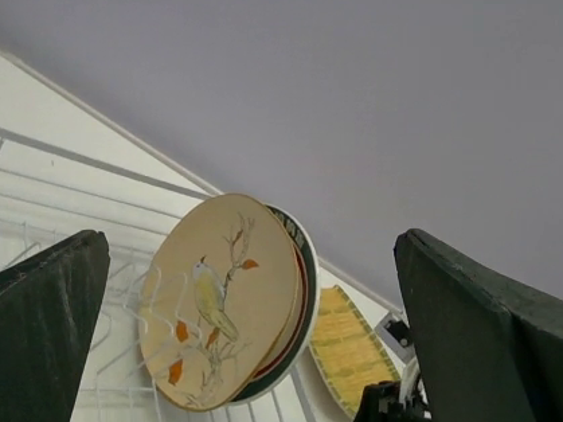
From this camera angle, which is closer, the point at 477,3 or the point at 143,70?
the point at 477,3

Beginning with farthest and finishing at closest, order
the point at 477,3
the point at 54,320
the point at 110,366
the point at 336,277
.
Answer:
the point at 336,277, the point at 477,3, the point at 110,366, the point at 54,320

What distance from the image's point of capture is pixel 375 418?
0.41 metres

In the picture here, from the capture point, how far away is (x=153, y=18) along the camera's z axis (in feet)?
2.25

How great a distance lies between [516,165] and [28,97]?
2.335ft

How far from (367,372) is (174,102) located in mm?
477

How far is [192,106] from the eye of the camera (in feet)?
2.50

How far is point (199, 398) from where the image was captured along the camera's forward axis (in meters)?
0.45

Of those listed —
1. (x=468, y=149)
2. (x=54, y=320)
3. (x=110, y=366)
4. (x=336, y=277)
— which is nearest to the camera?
(x=54, y=320)

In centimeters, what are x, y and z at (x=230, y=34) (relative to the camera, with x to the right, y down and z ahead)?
(-6.9, -23.9, 69.8)

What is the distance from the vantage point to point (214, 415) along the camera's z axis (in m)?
0.55

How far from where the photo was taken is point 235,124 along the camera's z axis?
780 mm

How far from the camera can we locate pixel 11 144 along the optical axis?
23.64 inches

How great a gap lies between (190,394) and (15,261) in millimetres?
215

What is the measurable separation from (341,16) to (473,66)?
197mm

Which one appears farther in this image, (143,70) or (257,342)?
(143,70)

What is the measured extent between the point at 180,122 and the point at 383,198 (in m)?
0.34

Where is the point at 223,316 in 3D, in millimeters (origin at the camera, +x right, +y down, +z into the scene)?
(-53, 97, 489)

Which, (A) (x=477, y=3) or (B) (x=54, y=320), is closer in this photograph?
(B) (x=54, y=320)

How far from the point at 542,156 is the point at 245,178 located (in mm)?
457

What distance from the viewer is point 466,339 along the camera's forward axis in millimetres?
103

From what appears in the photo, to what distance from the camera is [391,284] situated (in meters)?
0.97

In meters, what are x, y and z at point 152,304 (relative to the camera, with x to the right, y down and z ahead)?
(-0.132, 0.095, 0.540)
